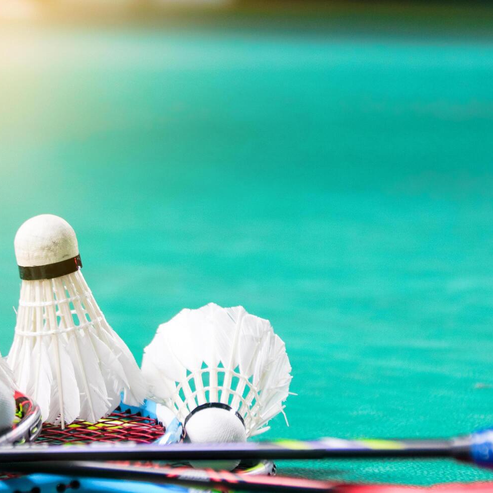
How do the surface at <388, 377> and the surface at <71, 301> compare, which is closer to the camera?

surface at <71, 301>

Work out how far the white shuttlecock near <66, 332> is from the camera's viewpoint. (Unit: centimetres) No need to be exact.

59

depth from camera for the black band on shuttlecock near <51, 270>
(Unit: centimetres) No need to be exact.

58

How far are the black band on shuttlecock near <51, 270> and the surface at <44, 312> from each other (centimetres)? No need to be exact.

3

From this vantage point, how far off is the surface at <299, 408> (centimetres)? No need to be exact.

73

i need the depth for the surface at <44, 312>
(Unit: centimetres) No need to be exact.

60

